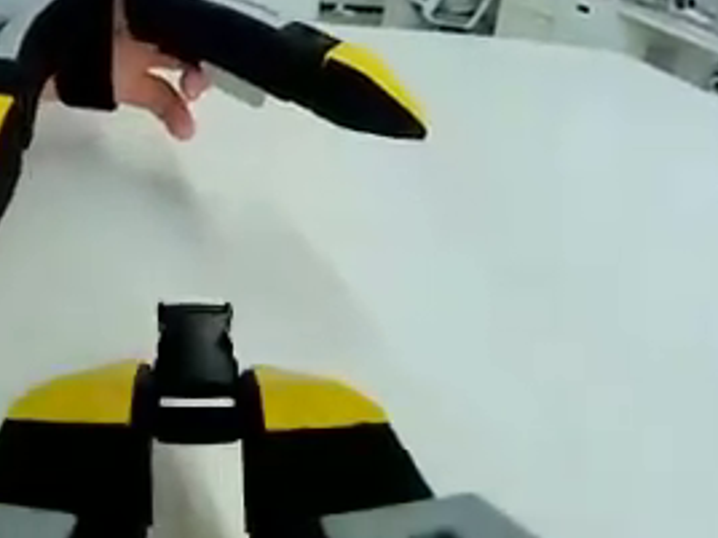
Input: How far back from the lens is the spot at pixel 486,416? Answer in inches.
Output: It's about 7.7 inches away.
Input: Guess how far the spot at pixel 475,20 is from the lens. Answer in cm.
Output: That's 305.8 centimetres.
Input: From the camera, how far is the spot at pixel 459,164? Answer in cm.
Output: 36.5 centimetres.
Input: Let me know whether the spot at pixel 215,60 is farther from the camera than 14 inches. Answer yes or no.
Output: No
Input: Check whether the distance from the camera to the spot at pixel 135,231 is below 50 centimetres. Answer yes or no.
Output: Yes
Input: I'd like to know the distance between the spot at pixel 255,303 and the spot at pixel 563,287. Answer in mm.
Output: Approximately 149 millimetres.
